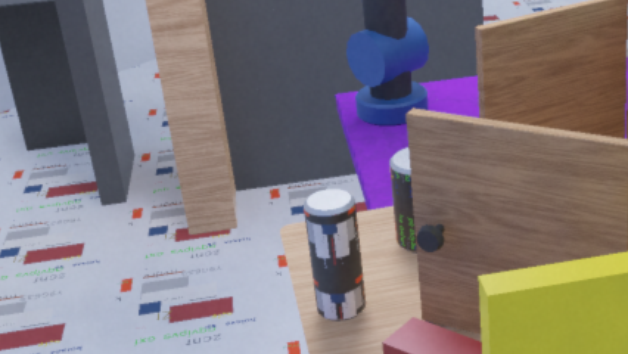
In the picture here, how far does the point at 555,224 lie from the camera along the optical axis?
894 millimetres

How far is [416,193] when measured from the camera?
969 mm

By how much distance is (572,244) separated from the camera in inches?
35.13

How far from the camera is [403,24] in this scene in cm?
146.9

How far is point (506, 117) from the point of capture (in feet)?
3.929

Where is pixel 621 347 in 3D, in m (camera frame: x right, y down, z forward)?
(0.171, 0.095, 0.538)

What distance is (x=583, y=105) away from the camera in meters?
1.239

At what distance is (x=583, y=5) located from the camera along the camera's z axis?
3.878 ft

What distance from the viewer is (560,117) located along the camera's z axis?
1.232 meters

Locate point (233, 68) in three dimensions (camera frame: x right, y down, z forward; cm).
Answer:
(-21.7, -29.8, 276.6)

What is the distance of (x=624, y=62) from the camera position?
1.240 meters

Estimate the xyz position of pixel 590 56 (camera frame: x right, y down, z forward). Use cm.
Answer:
(34.7, -15.1, 121.5)
